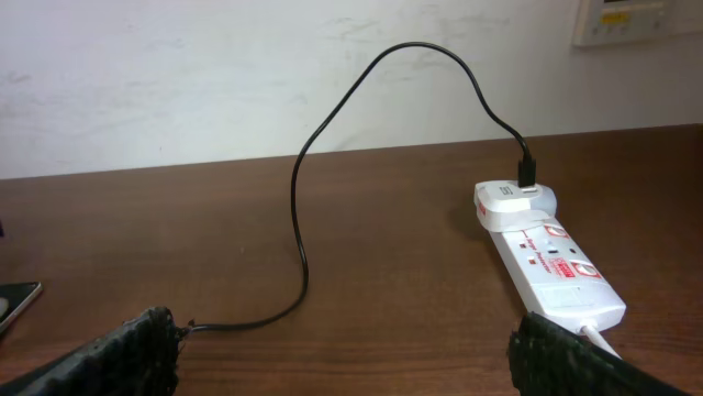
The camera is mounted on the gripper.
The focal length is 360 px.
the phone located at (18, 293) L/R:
left
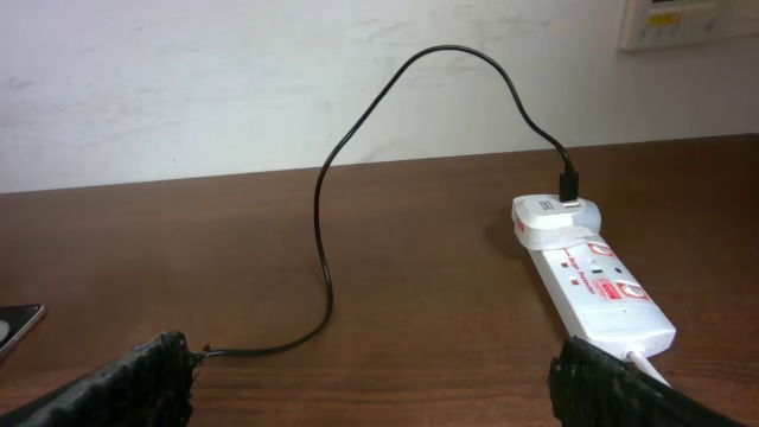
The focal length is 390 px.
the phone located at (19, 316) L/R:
left
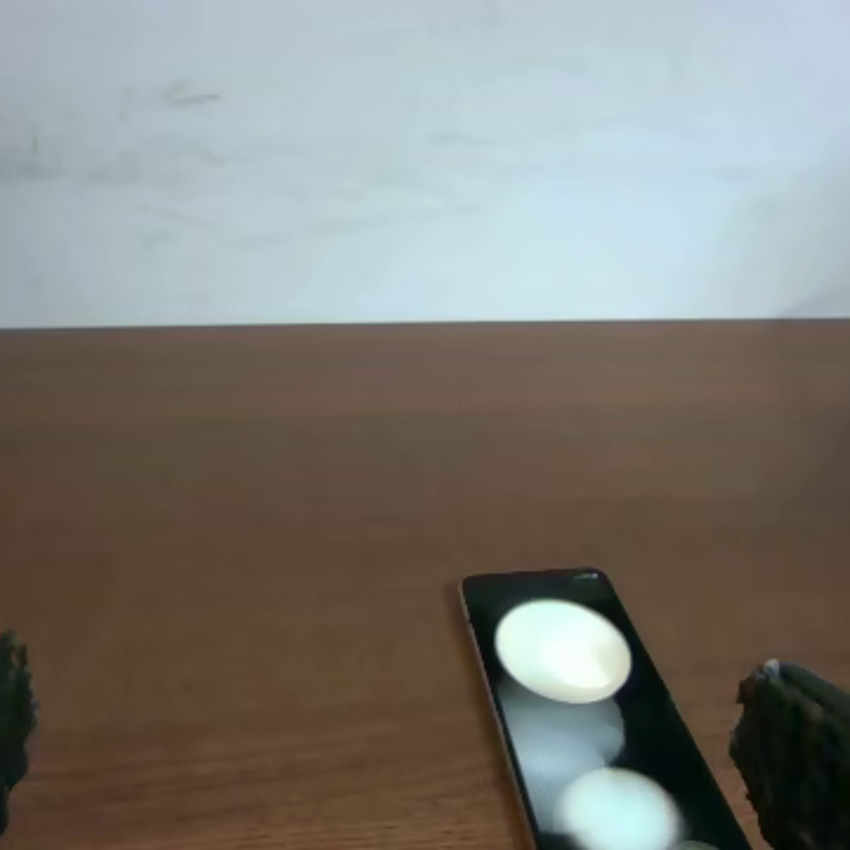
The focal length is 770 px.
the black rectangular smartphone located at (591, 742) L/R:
right
